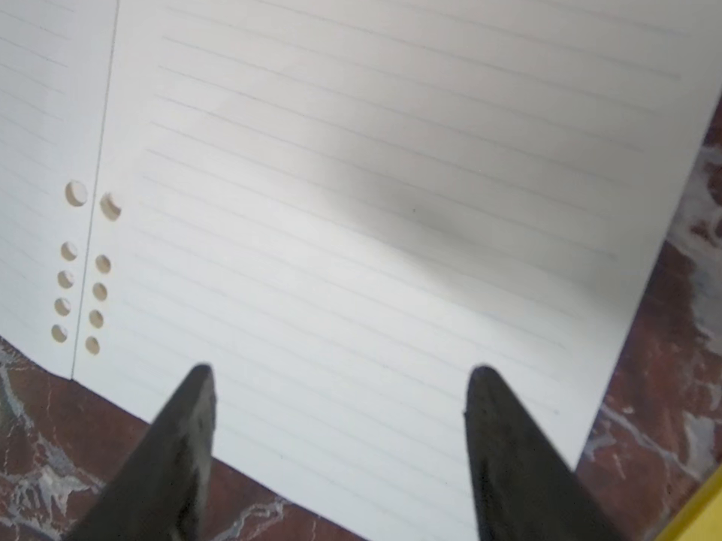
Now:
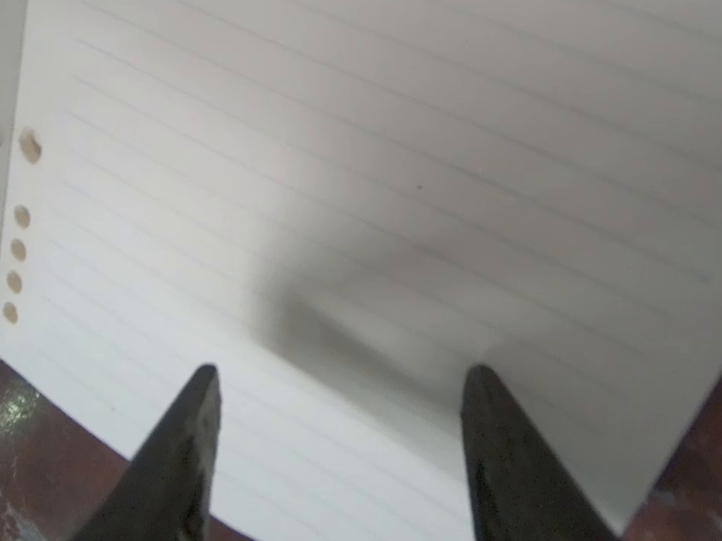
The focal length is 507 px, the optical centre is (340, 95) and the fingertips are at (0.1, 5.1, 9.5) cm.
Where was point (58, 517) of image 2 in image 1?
[86, 447]
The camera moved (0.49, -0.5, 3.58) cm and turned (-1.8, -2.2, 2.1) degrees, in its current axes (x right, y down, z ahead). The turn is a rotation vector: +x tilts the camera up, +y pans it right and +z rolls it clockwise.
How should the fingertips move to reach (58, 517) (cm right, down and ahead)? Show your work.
In image 1: (86, 447)
Lens distortion: small
Without the rotation = (86, 447) rotated by (1.8, 2.2, -2.1) degrees = (127, 426)
Shift in y = 426 − 517 = -91 px
Pixels from centre = 426 − 95 = 331 px
Depth = (focal length × move down − pixels from centre × move ahead) / shift = (507 × (-0.5) − 331 × 3.58) / (-91) = (-253.5 − 1184.98) / (-91) = -1438.48 / (-91) = 15.8 cm
Right of the camera ≈ -8.9 cm
Down from the camera ≈ 12.3 cm
From the fingertips = (right, down, depth) − fingertips = (-8.9, 12.3, 15.8) − (0.1, 5.1, 9.5) = (-9.0, 7.2, 6.3) cm
Would closing now pinch that exact spot? no
